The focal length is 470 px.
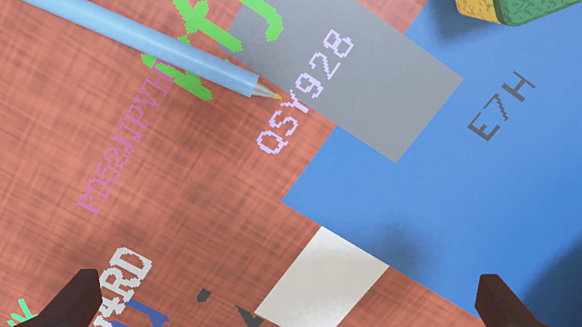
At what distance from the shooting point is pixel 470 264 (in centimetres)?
17.0

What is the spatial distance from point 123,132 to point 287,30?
6.1 centimetres

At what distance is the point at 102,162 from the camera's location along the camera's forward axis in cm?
15.4

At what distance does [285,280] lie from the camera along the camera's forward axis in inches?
6.76

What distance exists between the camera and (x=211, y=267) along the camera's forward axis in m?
0.169

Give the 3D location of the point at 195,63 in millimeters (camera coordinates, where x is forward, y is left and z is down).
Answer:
(135, 27, -29)

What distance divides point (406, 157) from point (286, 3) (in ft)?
0.202

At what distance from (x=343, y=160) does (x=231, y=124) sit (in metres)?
0.038

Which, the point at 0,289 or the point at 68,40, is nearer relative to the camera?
the point at 68,40

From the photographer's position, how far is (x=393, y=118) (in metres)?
0.149

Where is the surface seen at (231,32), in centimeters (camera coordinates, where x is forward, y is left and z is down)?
(13.8, 1.8, -3.9)

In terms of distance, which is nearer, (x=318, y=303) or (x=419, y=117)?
(x=419, y=117)

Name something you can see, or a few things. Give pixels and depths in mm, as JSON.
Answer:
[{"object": "pen", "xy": [158, 45], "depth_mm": 133}]

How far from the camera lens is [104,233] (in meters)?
0.164

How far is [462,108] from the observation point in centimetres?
14.7

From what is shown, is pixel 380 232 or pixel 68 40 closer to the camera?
pixel 68 40

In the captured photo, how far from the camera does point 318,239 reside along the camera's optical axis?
0.165 metres

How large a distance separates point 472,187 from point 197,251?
0.319ft
